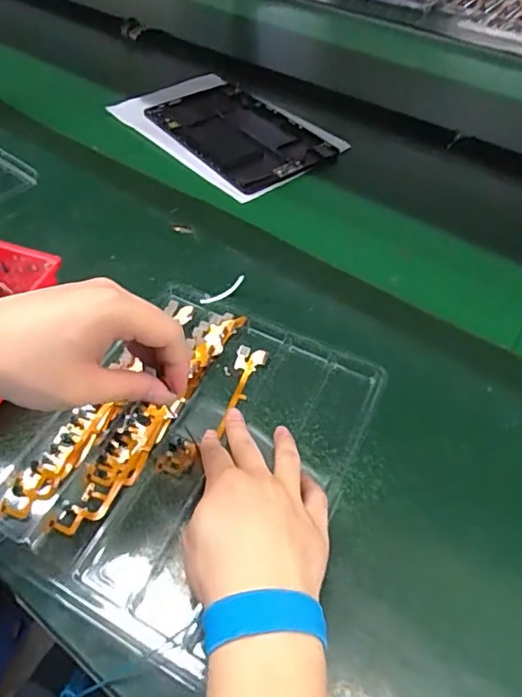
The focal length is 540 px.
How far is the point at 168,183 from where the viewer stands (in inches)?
25.67

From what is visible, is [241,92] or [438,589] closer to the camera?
[438,589]

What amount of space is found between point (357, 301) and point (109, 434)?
0.26m

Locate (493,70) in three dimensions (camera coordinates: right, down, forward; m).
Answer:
(0.433, -0.519, 1.019)

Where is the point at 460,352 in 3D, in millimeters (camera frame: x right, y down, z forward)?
(176, 3, 497)

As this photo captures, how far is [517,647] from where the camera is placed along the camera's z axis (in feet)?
1.18

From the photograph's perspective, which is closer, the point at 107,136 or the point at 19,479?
the point at 19,479

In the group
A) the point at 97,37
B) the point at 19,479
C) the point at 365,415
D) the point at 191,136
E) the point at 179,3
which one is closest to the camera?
the point at 19,479

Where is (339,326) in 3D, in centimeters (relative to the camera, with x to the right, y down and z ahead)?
(7.2, -2.1, 50.9)

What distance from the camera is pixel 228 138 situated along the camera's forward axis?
2.338ft

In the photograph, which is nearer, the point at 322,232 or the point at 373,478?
the point at 373,478

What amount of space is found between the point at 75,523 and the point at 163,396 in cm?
13.3

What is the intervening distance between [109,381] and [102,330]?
33 millimetres

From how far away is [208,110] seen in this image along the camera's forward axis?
76.1 centimetres

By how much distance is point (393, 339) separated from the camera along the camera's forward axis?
49.9 centimetres

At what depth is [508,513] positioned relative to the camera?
1.350 ft

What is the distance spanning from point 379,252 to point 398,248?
23 millimetres

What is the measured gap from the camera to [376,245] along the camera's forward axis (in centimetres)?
60.7

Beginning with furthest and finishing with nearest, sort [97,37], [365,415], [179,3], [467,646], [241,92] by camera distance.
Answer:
[179,3], [97,37], [241,92], [365,415], [467,646]

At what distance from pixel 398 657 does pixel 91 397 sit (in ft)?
0.80

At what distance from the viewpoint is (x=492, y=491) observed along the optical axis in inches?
16.58

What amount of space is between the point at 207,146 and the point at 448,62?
0.61 m

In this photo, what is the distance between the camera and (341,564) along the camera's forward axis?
1.244 feet
